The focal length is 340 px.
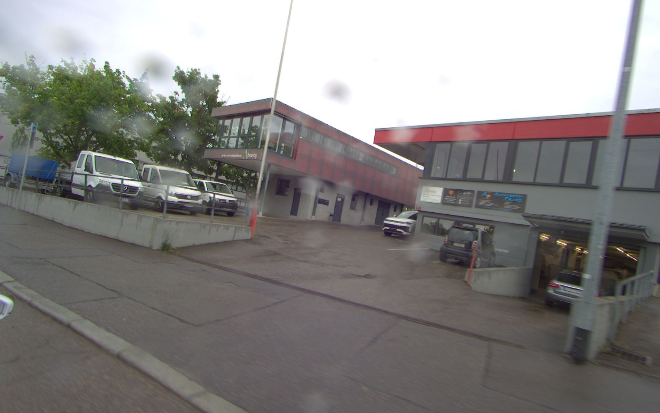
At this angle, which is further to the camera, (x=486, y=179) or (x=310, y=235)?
(x=486, y=179)

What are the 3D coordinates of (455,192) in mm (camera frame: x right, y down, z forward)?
(6281, -1126, 17226)

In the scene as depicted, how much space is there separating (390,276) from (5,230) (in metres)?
10.0

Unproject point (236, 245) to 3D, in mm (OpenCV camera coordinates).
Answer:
(-2763, 824, 9844)

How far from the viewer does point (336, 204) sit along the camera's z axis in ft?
87.0

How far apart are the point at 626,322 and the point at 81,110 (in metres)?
23.0

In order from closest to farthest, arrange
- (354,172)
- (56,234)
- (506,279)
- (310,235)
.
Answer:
(56,234), (506,279), (310,235), (354,172)

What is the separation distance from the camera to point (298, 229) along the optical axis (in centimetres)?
1740

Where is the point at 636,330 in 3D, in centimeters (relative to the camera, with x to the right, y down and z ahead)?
(535, 194, 595)

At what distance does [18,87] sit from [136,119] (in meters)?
5.29

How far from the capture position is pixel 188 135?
2815 centimetres

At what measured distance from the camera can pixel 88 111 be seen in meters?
17.8

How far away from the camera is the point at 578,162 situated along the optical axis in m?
17.7

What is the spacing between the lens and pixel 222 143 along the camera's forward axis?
2979 cm

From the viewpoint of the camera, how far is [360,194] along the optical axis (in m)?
28.3

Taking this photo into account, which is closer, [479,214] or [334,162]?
[479,214]

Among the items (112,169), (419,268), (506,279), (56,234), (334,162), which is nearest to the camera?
(56,234)

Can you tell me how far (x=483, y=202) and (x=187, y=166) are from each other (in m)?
22.6

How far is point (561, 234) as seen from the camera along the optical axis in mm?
13894

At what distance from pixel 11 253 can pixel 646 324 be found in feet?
39.6

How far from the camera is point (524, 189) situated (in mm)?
14991

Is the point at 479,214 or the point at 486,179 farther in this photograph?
the point at 486,179

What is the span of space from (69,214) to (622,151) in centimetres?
1312
